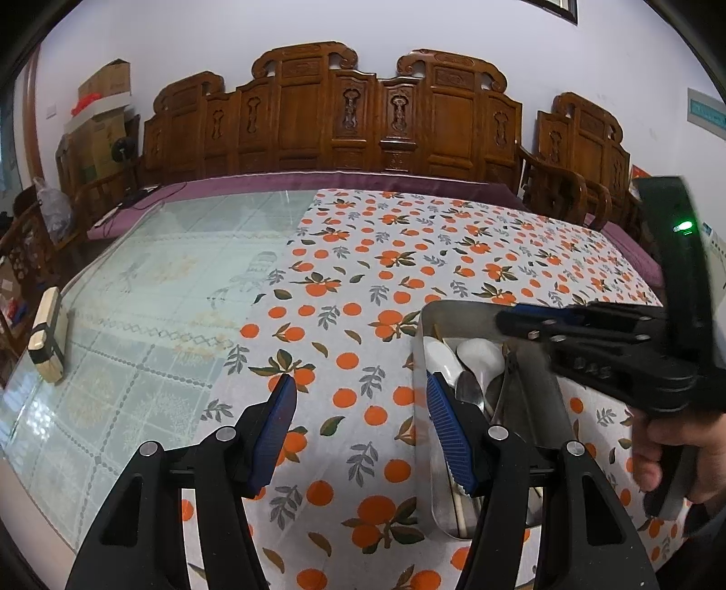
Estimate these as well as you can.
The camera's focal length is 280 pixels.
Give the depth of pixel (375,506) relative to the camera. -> About 17.2 cm
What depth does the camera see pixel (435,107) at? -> About 99.8 cm
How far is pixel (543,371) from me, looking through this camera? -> About 21.6 cm
